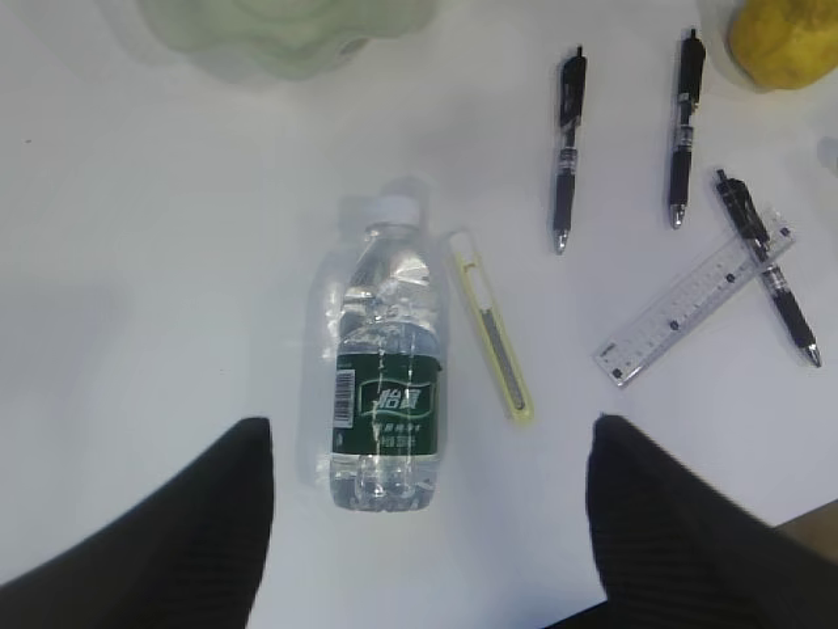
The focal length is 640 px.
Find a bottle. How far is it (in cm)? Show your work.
Pixel: (385, 433)
Edge pixels: (383, 509), (391, 196)
Size in the image = √((391 - 383)² + (509 - 196)²) = 313 px
Actual size ≈ 17.6 cm
Depth = focal length × actual size / size in the image = 640 × 17.6 / 313 = 36.0 cm
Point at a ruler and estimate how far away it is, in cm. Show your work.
Pixel: (630, 350)
Edge pixels: (605, 371), (784, 222)
Size in the image = √((784 - 605)² + (371 - 222)²) = 233 px
Actual size ≈ 16.6 cm
Depth = focal length × actual size / size in the image = 640 × 16.6 / 233 = 45.6 cm
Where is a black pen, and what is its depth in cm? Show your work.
Pixel: (694, 53)
Edge pixels: (672, 225), (696, 30)
Size in the image = √((696 - 672)² + (225 - 30)²) = 196 px
Actual size ≈ 14.3 cm
Depth = focal length × actual size / size in the image = 640 × 14.3 / 196 = 46.7 cm
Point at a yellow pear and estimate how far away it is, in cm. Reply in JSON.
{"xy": [783, 39], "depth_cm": 41.8}
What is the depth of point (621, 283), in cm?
43.0
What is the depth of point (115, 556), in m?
0.075
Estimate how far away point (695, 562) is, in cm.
7.9
